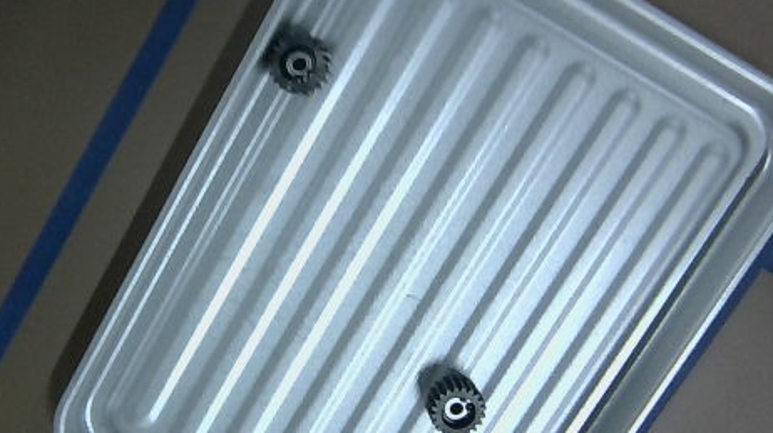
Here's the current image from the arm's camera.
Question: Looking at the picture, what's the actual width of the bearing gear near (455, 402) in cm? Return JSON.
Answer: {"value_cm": 2.3}

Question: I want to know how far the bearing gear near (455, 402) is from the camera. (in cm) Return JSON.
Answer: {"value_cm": 30.1}

